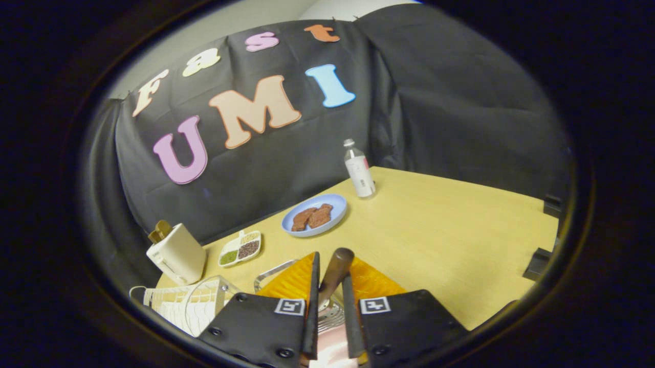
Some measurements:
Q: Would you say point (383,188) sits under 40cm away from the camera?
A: no
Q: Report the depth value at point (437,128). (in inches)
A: 28.7in from the camera.
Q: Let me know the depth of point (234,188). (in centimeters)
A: The camera is 68.0cm from point (234,188).
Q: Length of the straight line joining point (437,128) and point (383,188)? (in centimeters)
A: Around 59.5cm.
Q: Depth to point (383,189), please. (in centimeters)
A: It's 53.7cm away.
